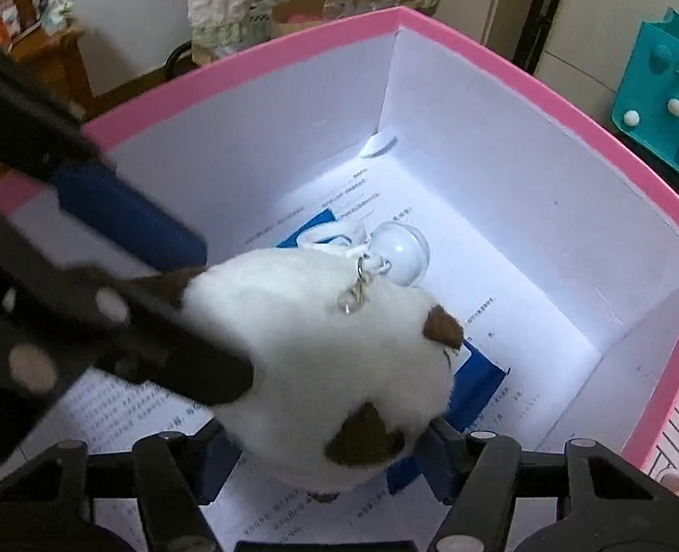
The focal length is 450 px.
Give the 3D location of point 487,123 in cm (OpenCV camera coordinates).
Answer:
(7.7, -8.1, 22.1)

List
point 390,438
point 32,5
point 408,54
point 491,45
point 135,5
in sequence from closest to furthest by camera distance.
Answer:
point 390,438 < point 408,54 < point 32,5 < point 491,45 < point 135,5

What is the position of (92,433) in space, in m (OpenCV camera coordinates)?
(-0.118, 0.073, 0.185)

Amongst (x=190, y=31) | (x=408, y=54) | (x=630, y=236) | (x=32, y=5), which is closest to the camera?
(x=630, y=236)

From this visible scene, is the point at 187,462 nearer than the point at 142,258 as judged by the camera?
Yes

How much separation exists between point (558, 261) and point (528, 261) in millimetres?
21

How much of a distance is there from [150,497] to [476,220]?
0.798 feet

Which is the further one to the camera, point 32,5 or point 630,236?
point 32,5

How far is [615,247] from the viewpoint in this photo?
19.5cm

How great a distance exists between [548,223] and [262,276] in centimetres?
16.9

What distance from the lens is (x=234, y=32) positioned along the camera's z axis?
76.8 cm

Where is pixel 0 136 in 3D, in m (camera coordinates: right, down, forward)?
(-0.094, -0.041, 0.097)

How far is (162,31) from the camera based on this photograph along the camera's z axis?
1.21m

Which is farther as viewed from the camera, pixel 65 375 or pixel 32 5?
pixel 32 5

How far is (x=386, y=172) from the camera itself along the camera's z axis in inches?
11.49

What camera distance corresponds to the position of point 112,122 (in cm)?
15.4

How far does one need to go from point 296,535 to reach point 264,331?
4.37 inches

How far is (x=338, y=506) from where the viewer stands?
18.1 centimetres

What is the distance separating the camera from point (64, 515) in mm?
55

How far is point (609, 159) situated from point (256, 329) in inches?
6.69

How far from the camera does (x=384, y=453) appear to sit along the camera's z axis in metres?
0.12

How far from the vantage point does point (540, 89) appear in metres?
0.19

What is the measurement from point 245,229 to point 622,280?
0.680 feet
